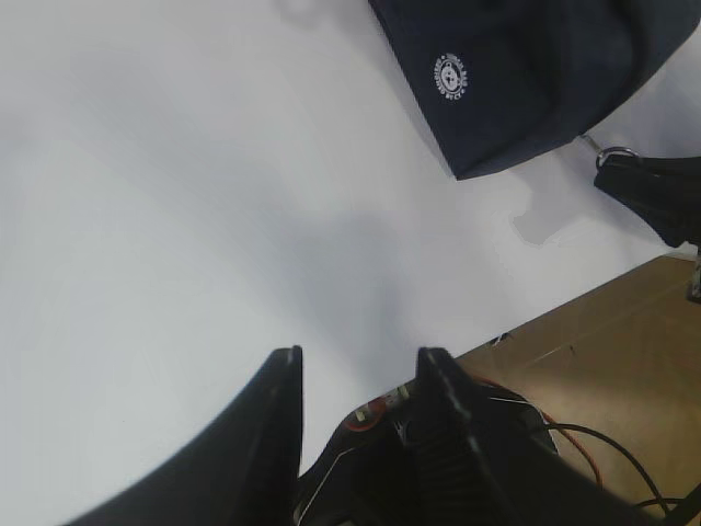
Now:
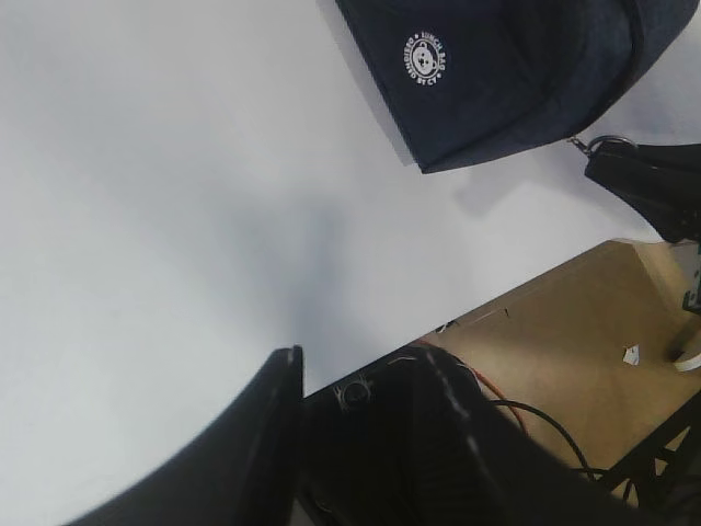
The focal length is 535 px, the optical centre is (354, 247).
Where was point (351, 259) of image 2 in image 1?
[409, 275]
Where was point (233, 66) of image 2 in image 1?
[301, 110]
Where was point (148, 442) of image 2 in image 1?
hidden
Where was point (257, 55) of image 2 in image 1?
[322, 99]
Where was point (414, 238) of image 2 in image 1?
[468, 256]
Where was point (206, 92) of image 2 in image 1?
[279, 133]
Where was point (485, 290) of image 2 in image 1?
[540, 305]
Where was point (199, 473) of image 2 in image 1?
on the gripper
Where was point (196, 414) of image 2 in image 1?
hidden
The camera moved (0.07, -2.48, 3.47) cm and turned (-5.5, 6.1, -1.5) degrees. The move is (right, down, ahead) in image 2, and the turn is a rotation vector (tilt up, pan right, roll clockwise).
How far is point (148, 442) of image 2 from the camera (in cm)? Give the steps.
In image 1: hidden, so can't triangulate
Depth ≈ 33.2 cm
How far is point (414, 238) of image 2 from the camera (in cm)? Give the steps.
In image 1: (468, 256)
Lens distortion: small
With the camera's turn undone = (468, 256) rotated by (5.5, -6.1, 1.5) degrees = (410, 207)
Disparity in y = 207 - 238 = -31 px
Pixels from centre = 207 - 247 = -40 px
Depth = (focal length · move down - pixels from centre · move ahead) / disparity = (535 · (-2.48) - (-40) · 3.47) / (-31) = (-1326.8 - (-138.8)) / (-31) = -1188 / (-31) = 38.3 cm
